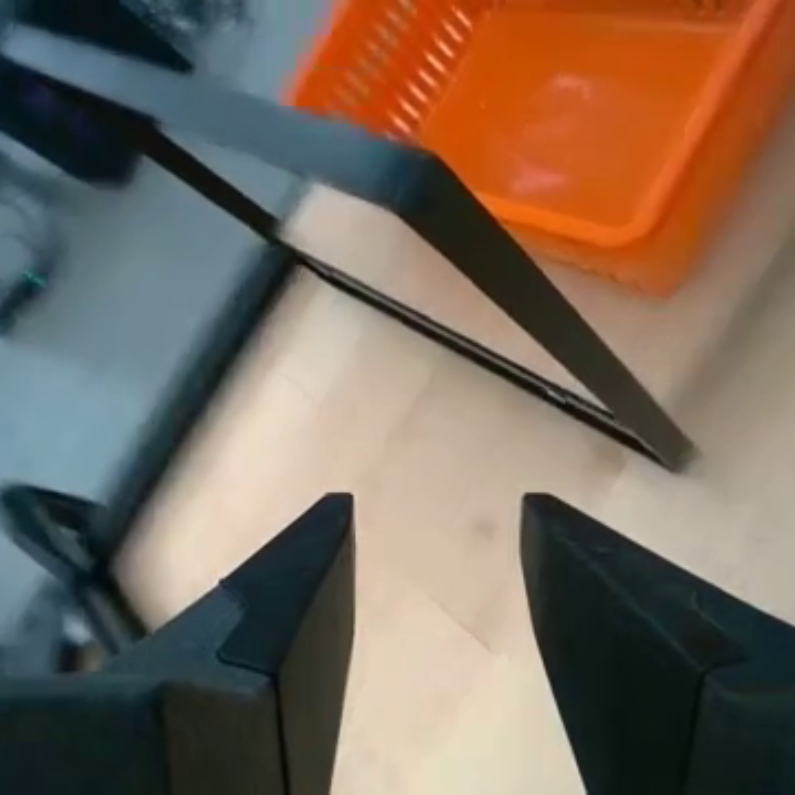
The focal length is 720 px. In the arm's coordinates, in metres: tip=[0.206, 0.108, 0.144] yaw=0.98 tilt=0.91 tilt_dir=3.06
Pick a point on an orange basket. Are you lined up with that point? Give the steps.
Orange basket: pixel (595, 107)
Spot straight below the gripper: (672, 627)
Offset right in the picture ~ 0.011 m (as if seen from straight overhead; perspective puts the point's pixel left of the landing spot)
Offset up in the picture ~ 0.188 m
Picture right, in the arm's axes = (cos(yaw), sin(yaw)) = (cos(0.98), sin(0.98)) = (0.557, 0.830)
Picture up, in the arm's axes = (-sin(yaw), cos(yaw)) = (-0.830, 0.557)
Move = offset right * picture right + offset up * picture up = 0.011 * (0.557, 0.830) + 0.188 * (-0.830, 0.557) = (-0.150, 0.114) m
Target = tip + move = (0.206, 0.108) + (-0.150, 0.114) = (0.056, 0.222) m
Length of the move = sqrt((-0.150)**2 + 0.114**2) = 0.188 m
Lined up (within 0.02 m)? 0.188 >= 0.02, so no
